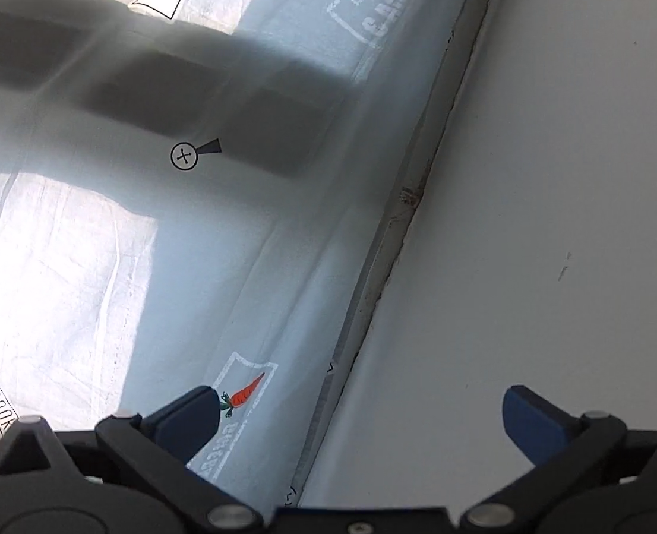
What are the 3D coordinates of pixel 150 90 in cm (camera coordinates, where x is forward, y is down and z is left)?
(38.7, -17.3, 17.7)

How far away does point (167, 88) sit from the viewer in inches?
15.39

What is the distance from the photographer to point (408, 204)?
47.5 cm

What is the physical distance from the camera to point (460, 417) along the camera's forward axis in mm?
309

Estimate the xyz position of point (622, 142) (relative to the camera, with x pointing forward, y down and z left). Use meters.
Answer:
(0.225, -0.080, -0.181)

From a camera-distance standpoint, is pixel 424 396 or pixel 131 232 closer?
pixel 424 396

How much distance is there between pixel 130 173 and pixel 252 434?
309 mm

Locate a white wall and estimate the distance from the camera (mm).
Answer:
[623, 165], 221 mm

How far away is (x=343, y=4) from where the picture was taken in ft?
1.368

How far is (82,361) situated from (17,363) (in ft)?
0.314

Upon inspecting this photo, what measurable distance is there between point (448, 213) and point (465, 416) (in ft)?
0.647

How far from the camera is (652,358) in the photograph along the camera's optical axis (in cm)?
17.2

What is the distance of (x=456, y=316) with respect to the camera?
35.6 cm

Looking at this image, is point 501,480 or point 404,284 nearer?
point 501,480

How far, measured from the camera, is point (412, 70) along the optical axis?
0.434 m

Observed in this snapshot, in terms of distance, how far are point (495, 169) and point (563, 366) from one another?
0.630 feet

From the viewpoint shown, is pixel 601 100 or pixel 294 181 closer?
pixel 601 100

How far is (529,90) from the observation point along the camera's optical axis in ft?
1.100
